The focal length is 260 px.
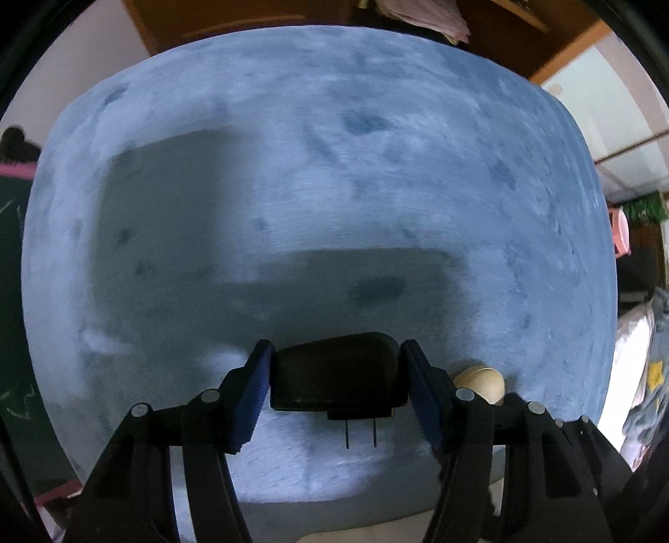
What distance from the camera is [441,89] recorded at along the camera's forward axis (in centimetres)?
14.4

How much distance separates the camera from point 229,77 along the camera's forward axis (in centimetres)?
12.5

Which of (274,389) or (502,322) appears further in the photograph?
(502,322)

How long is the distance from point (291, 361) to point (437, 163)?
139 millimetres

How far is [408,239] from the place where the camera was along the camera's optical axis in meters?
0.135

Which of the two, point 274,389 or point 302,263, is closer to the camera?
point 274,389

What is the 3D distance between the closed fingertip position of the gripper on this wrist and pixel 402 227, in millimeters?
73

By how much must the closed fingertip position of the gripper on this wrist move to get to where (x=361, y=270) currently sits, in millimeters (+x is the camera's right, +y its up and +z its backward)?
(13, 39, 0)

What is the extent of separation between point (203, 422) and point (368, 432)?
0.102 meters

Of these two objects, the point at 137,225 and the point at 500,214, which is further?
the point at 500,214

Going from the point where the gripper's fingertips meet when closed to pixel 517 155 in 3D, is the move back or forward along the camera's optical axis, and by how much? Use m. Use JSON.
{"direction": "forward", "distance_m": 0.020}

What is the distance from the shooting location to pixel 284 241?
126 millimetres

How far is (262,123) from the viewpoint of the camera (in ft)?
0.416

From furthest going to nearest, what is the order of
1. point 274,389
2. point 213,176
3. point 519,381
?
point 519,381
point 213,176
point 274,389

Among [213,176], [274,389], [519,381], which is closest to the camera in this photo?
[274,389]

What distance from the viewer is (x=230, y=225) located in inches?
4.85

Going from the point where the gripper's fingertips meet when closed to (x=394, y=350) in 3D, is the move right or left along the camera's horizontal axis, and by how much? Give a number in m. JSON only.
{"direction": "right", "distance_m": 0.024}

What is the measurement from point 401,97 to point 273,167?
0.333ft

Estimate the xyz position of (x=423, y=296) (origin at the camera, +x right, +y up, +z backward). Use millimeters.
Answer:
(48, -9, -135)

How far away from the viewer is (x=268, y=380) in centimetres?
9.6

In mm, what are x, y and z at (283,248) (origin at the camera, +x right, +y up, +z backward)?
(-26, 16, -126)

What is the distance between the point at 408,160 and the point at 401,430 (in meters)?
0.161

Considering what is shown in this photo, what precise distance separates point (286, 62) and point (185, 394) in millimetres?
224

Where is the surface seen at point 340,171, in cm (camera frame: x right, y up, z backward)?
(0.3, 5.9, -13.2)

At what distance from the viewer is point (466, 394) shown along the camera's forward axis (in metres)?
0.065

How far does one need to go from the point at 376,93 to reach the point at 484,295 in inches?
5.84

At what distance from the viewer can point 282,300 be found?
125 millimetres
